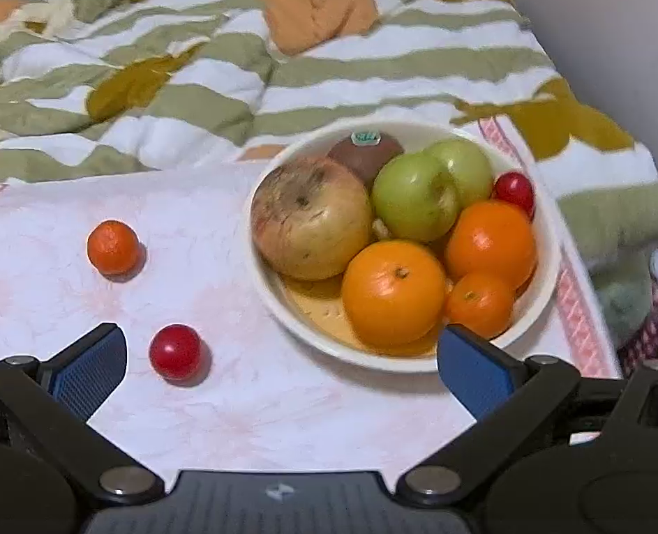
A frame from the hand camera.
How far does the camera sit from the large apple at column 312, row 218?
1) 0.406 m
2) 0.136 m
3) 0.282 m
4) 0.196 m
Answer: 3
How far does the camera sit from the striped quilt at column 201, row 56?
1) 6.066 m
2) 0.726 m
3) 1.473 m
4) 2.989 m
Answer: 2
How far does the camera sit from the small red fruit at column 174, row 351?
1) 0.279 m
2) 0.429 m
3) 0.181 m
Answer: 1
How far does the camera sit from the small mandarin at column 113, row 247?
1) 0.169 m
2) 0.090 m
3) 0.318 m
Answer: 3
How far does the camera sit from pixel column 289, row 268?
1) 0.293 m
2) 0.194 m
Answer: 1
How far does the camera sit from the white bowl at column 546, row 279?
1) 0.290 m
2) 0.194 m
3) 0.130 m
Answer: 1
